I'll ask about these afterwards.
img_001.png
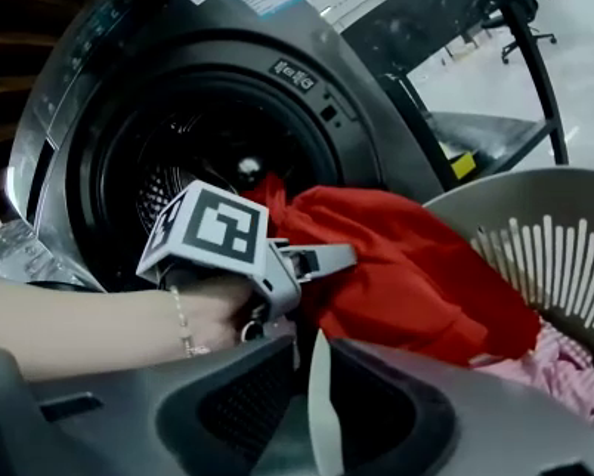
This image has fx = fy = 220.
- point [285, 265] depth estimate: 0.177 m
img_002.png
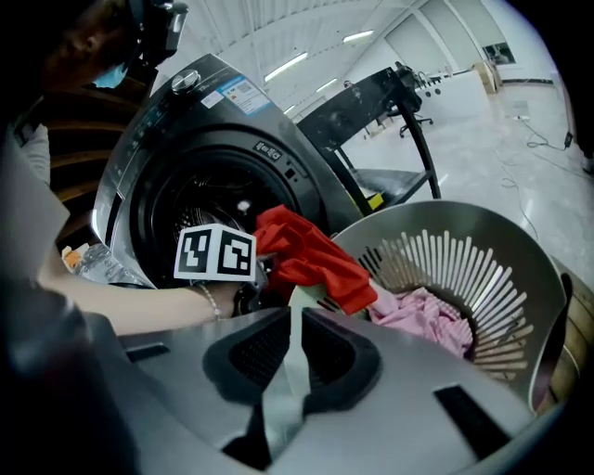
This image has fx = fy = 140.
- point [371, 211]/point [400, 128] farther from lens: point [400, 128]
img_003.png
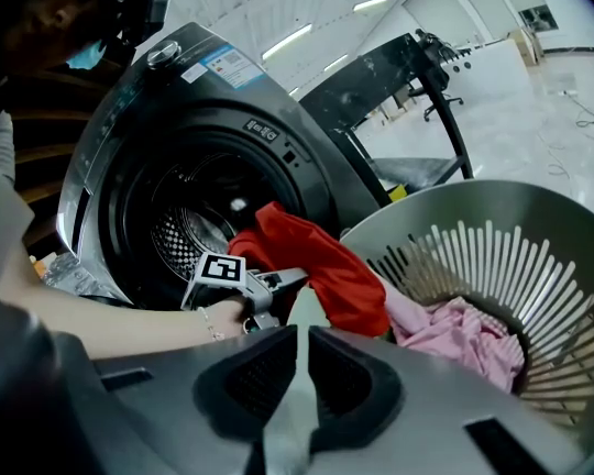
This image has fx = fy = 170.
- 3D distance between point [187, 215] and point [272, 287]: 0.629 m
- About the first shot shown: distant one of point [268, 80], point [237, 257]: point [268, 80]
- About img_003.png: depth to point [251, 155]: 0.268 m
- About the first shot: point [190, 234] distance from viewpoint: 0.139 m
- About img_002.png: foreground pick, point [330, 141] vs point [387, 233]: point [387, 233]
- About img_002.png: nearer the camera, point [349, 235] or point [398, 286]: point [349, 235]
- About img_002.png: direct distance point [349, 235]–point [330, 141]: 0.335 m
